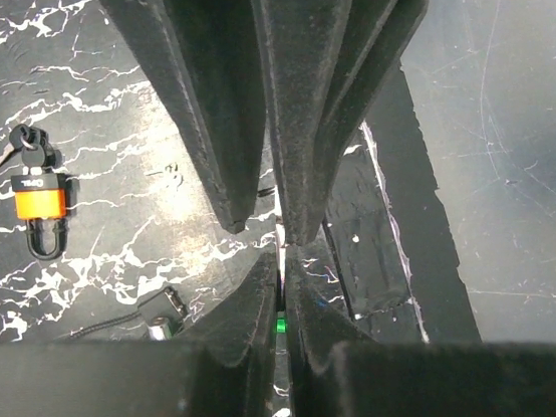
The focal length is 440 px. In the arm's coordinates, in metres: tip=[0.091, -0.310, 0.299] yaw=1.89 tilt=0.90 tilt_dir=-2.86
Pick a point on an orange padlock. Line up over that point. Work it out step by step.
Orange padlock: at (39, 203)
Going straight down, the gripper lands at: (266, 238)
Gap right in the picture ≈ -0.214 m
Gap up in the picture ≈ 0.033 m
Picture right, in the arm's axes = (cos(yaw), sin(yaw)) = (cos(1.89), sin(1.89)) = (-0.314, 0.949)
Picture up, in the arm's axes = (-sin(yaw), cos(yaw)) = (-0.949, -0.314)
Move = gap right × picture right + gap up × picture up = -0.214 × (-0.314, 0.949) + 0.033 × (-0.949, -0.314) = (0.036, -0.213) m
Target = tip + move = (0.091, -0.310) + (0.036, -0.213) = (0.127, -0.523) m
Length of the move = √(0.036² + (-0.213)²) = 0.216 m
Already lined up (within 0.02 m)? 0.216 ≥ 0.02, so no
